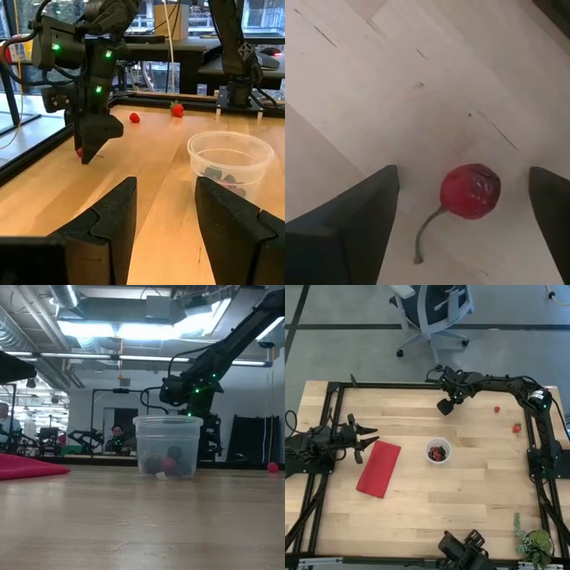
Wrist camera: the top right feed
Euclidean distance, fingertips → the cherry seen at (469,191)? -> 1.4 cm.
